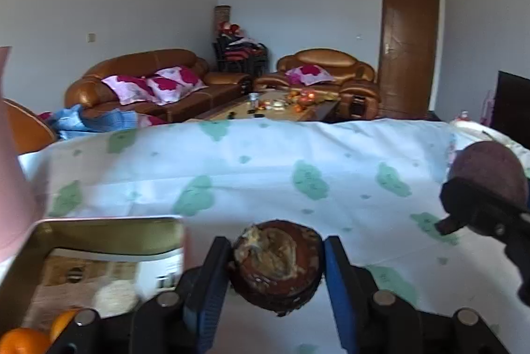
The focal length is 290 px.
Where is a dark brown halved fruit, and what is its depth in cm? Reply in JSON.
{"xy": [276, 266], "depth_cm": 10.2}
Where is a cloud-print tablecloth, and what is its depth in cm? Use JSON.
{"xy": [284, 170], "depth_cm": 37.6}
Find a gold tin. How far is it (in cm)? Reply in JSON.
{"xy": [50, 231], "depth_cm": 19.7}
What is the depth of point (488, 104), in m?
1.735
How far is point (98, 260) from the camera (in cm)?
21.6
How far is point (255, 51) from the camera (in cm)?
389.0
